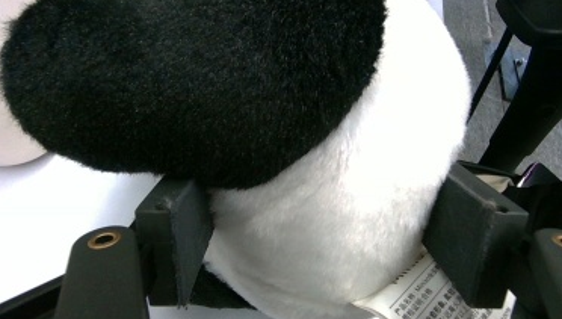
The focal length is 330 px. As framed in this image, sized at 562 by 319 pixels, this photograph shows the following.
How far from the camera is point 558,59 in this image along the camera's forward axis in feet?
1.132

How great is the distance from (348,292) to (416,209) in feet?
0.089

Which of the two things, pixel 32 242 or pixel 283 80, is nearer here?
pixel 283 80

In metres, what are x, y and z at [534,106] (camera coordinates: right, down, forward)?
(0.324, -0.068, 0.412)

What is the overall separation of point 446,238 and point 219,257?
0.060 meters

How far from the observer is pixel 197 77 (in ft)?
0.204

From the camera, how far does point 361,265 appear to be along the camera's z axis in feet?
0.264

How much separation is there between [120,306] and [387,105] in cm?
6.3

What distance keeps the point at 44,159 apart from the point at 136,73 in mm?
213

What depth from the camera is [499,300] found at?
70mm

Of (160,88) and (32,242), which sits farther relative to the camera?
(32,242)

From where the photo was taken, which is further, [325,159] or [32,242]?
[32,242]

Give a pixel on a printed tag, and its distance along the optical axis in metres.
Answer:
[431,303], 0.079 metres

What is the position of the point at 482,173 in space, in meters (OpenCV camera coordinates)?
(0.287, 0.019, 0.462)

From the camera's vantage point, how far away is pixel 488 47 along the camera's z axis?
1.353 meters

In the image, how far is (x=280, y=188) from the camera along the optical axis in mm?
75

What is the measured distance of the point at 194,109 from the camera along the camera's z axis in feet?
0.205

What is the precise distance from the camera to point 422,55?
7.6cm
